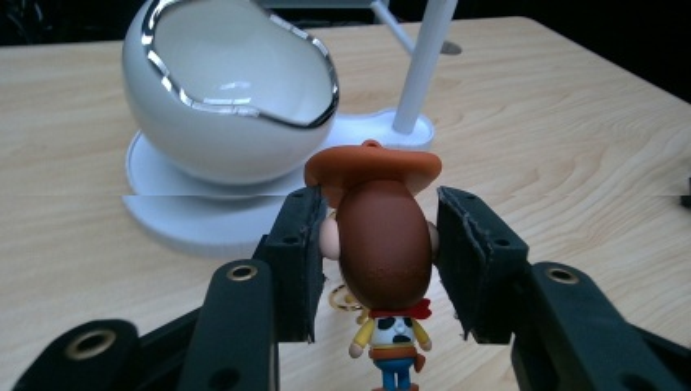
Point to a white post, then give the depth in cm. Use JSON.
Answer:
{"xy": [419, 65], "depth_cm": 27.2}

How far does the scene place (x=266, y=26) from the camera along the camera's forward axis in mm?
264

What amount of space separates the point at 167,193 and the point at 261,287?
20.9cm

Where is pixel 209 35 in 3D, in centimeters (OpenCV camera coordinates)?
(-10.1, -11.9, 26.0)

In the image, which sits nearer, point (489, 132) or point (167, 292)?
point (167, 292)

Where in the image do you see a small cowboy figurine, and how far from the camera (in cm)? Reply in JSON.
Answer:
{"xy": [382, 245], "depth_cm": 8.7}

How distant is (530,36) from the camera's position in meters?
0.577

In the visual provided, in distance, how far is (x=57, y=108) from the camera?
0.309m

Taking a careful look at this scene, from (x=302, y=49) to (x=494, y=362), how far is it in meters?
0.248

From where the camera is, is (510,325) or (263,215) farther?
(263,215)

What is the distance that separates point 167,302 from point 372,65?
0.348 m

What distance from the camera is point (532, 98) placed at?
16.92 inches

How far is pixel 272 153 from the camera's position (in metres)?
0.212

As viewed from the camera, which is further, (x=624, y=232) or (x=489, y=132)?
(x=489, y=132)

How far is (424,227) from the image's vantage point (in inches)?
3.69

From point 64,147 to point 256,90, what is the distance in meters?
0.159

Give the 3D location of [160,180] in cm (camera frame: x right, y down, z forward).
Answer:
(-13.1, -1.1, 24.9)

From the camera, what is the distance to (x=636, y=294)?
9.85 inches

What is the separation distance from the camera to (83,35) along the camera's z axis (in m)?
1.663
